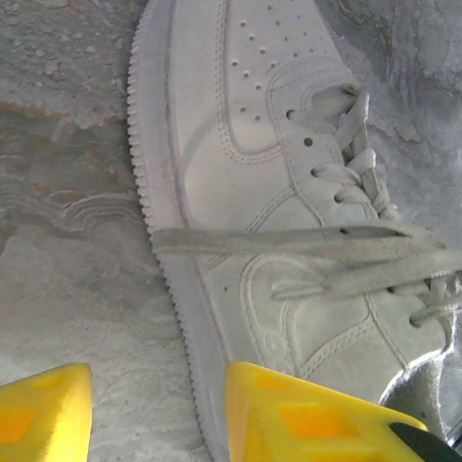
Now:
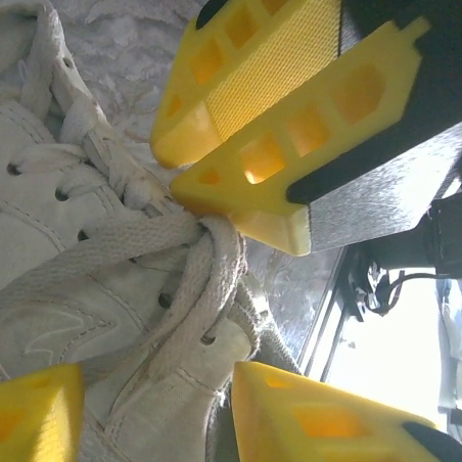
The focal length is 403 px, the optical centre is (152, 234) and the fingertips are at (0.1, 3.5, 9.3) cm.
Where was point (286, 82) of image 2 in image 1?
out of view
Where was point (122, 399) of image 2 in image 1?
[329, 345]
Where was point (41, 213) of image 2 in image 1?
[320, 205]
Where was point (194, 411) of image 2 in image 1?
[385, 373]
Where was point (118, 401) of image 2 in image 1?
[325, 346]
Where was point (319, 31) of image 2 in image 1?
out of view
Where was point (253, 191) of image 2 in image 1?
out of view
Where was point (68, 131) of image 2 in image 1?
[357, 164]
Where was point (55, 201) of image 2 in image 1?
[332, 201]
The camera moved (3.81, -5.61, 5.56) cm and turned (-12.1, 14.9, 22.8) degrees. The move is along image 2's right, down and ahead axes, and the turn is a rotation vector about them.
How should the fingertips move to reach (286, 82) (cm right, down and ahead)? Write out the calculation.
Match in image 1: out of view, so can't triangulate
Depth by eye ≈ 10.9 cm
Right of the camera = (x - centre x) * depth / focal length = (286 - 152) * 10.9 / 403 = 3.6 cm
Down from the camera = (y - centre y) * depth / focal length = (82 - 234) * 10.9 / 403 = -4.1 cm
From the fingertips = (right, down, depth) - fingertips = (3.6, -4.1, 10.9) - (0.1, 3.5, 9.3) = (3.5, -7.6, 1.6) cm
Would the fingertips close on that exact spot? no
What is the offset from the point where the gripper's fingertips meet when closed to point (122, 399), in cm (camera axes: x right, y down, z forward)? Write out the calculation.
Match in image 1: (329, 345)
Lens distortion: small
Without the rotation = (329, 345) rotated by (12.1, -14.9, -22.8) degrees = (224, 204)
Parallax in y = 204 - 399 = -195 px
Pixels from centre = 204 - 234 = -30 px
Depth = (focal length * move down - pixels from centre * move ahead) / parallax = (403 * (-5.61) - (-30) * 5.56) / (-195) = (-2260.83 - (-166.8)) / (-195) = -2094.03 / (-195) = 10.7 cm
Right of the camera = (x - centre x) * depth / focal length = (122 - 152) * 10.7 / 403 = -0.8 cm
Down from the camera = (y - centre y) * depth / focal length = (399 - 234) * 10.7 / 403 = 4.4 cm
From the fingertips = (right, down, depth) - fingertips = (-0.8, 4.4, 10.7) - (0.1, 3.5, 9.3) = (-0.9, 0.9, 1.4) cm
Would the fingertips close on that exact spot? maybe
